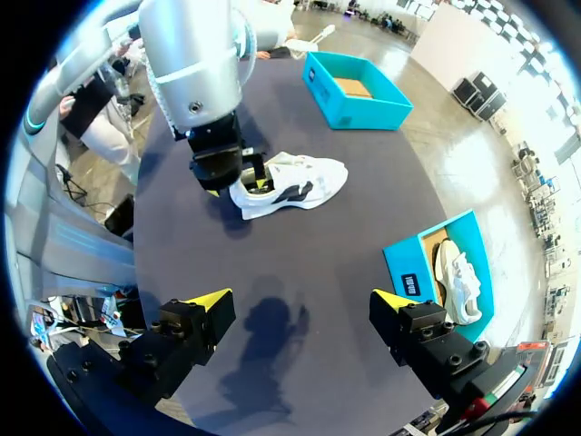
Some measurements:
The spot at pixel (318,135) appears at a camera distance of 55.3 cm.
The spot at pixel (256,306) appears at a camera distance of 38.0 cm.
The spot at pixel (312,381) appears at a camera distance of 33.8 cm.
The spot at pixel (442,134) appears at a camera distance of 209.8 cm.
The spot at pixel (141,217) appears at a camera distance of 38.3 cm.
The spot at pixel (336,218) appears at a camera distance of 47.5 cm.
